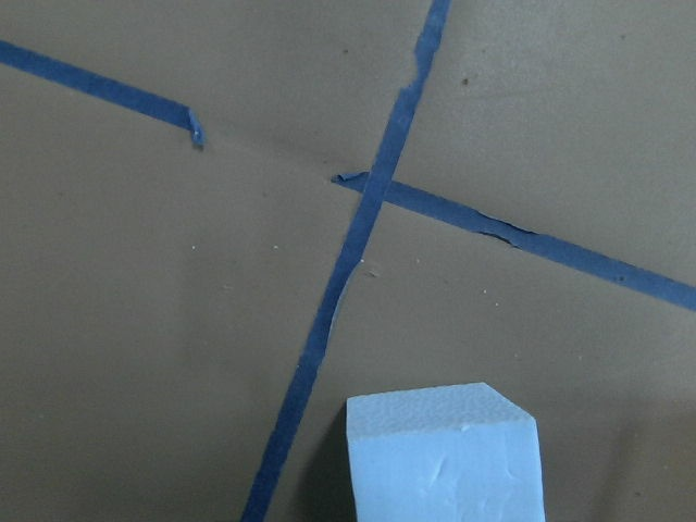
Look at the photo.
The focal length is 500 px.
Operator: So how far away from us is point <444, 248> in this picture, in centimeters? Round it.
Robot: Roughly 22 cm from the viewpoint.
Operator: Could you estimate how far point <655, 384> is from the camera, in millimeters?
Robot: The depth is 212 mm.
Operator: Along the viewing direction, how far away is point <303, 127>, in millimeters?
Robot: Roughly 218 mm from the viewpoint.
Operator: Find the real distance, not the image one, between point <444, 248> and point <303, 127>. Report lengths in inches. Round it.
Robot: About 3 in apart.
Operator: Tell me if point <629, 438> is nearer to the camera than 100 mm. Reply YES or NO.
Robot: NO.
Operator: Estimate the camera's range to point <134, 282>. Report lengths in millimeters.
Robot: The camera is 215 mm from point <134, 282>.
